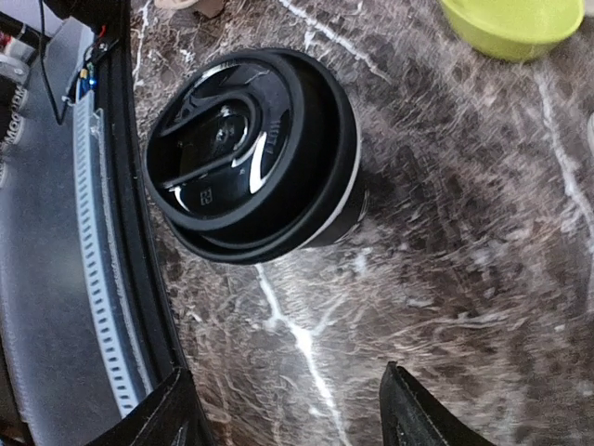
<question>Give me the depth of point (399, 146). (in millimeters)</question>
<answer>205 millimeters</answer>
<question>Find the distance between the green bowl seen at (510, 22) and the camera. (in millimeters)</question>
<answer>168 millimeters</answer>
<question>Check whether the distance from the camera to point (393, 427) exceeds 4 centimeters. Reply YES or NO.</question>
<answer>YES</answer>
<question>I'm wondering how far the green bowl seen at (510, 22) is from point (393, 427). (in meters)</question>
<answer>0.271 meters</answer>
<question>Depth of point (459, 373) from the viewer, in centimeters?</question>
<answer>17.1 centimeters</answer>
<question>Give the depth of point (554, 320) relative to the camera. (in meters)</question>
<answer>0.150 meters</answer>
